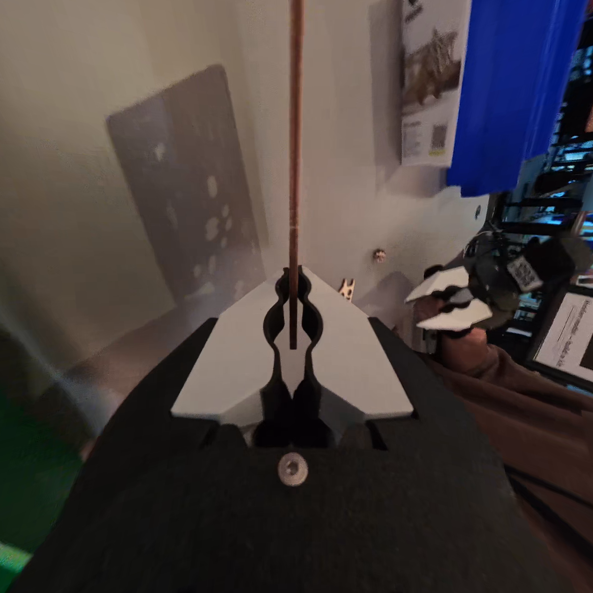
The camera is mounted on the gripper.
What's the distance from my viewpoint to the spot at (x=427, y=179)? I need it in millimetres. 396
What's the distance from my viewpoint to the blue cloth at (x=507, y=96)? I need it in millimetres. 332
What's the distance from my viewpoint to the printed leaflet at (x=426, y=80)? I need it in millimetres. 253
